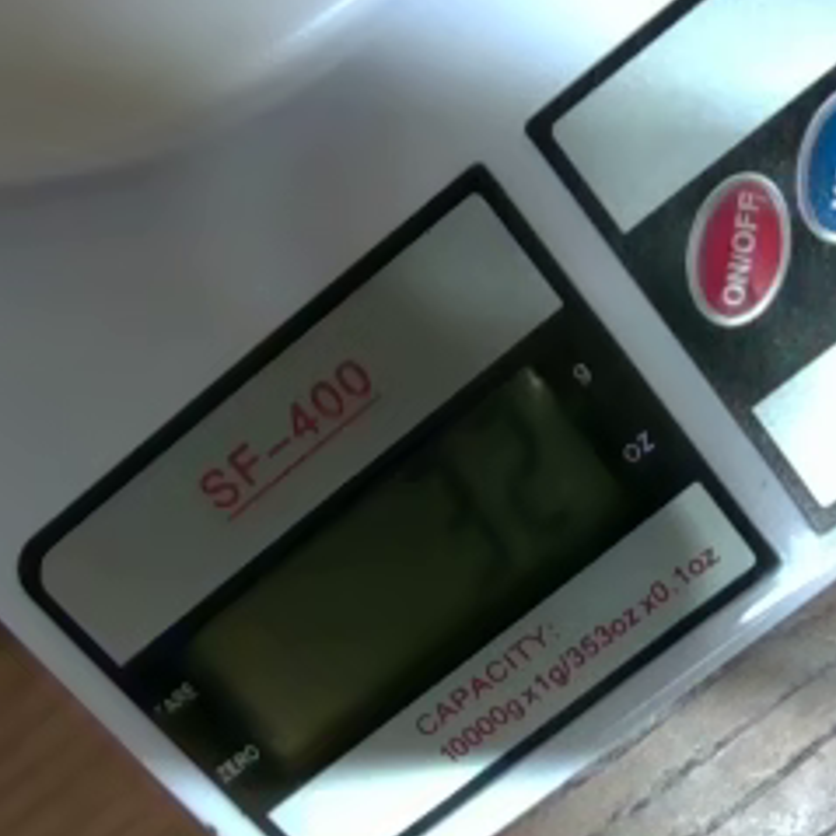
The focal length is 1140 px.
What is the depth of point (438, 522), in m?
0.128
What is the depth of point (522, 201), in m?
0.120
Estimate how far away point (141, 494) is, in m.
0.125
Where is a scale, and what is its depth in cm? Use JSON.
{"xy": [400, 407], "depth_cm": 12.4}
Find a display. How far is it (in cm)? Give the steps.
Pixel: (494, 508)
Endpoints: (236, 708), (585, 440)
Span in pixels = sqrt((585 - 236)^2 + (708 - 440)^2) = 440 px
Actual span: about 5.1 cm
Distance = focal length * actual span / span in pixels = 1140 * 5.1 / 440 = 13.2 cm
